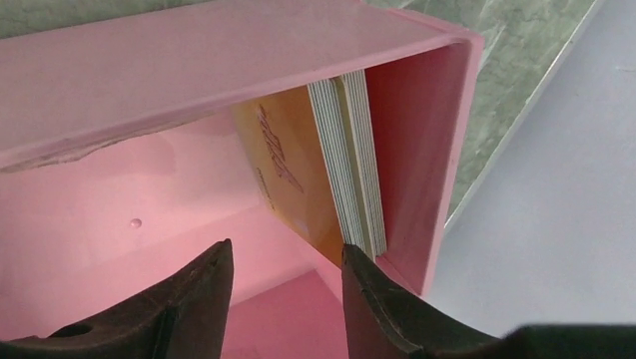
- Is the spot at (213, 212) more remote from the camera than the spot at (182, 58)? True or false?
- true
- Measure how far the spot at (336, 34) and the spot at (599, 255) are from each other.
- 25.1 centimetres
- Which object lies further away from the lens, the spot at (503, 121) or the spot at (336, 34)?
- the spot at (503, 121)
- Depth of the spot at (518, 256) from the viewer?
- 30.9 centimetres
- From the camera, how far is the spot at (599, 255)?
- 27.2 centimetres
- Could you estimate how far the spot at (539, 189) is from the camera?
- 30.6 centimetres
